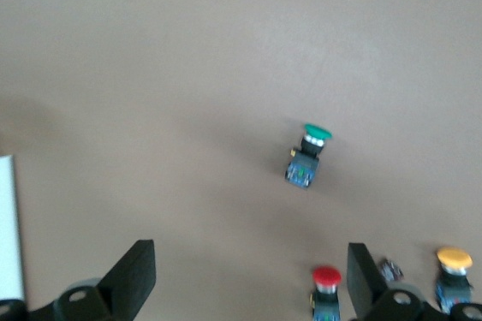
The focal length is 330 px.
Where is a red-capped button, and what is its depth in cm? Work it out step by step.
Position in the image: (326, 275)
Edges: (312, 276), (341, 276)
Size in pixels = 341 − 312 = 29 px
True size ≈ 3.8 cm
Depth = focal length × true size / size in pixels = 330 × 3.8 / 29 = 43.2 cm
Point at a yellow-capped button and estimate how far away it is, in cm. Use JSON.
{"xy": [454, 258], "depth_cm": 41.5}
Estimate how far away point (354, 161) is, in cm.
44.3
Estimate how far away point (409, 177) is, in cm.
43.7
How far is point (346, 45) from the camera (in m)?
0.429
